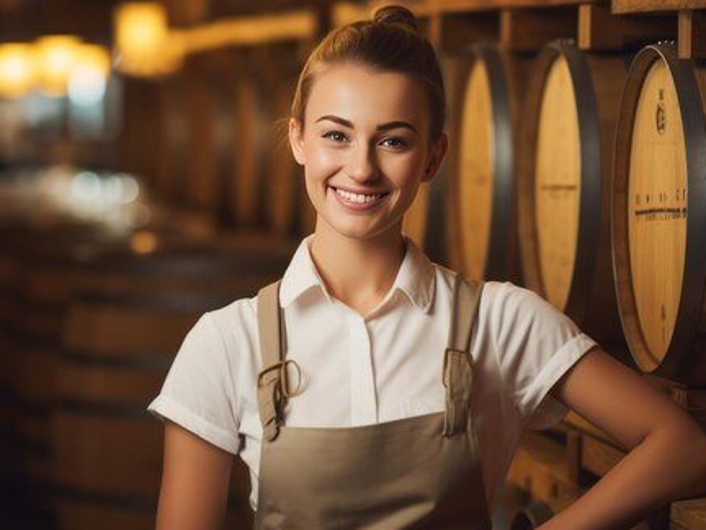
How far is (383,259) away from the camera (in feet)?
7.99

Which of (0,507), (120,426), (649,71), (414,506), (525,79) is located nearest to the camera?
(414,506)

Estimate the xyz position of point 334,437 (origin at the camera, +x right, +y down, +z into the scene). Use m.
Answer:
(-0.03, 0.24, 2.31)

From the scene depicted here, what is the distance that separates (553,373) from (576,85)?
1.00 m

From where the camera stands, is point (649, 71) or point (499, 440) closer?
point (499, 440)

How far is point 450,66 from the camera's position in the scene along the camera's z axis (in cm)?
405

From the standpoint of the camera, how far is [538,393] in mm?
2426

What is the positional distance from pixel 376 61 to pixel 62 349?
11.6 feet

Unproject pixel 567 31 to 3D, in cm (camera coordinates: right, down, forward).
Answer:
(48, -53, 374)

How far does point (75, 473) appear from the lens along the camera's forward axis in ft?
18.0

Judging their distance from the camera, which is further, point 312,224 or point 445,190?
point 312,224

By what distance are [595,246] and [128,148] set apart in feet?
42.0

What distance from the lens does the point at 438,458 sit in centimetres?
233

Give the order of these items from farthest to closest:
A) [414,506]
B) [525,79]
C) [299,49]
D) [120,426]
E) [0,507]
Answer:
[0,507], [299,49], [120,426], [525,79], [414,506]

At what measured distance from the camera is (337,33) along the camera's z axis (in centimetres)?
242

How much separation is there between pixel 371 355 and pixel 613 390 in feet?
1.16

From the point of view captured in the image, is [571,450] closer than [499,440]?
No

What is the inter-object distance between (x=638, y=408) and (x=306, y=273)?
1.69 feet

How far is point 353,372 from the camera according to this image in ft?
7.75

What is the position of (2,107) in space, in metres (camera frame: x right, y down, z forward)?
(-5.54, -2.50, 25.95)

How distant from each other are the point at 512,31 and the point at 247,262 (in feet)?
6.33

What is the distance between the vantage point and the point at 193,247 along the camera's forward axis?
5.90 meters

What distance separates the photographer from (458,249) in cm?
404
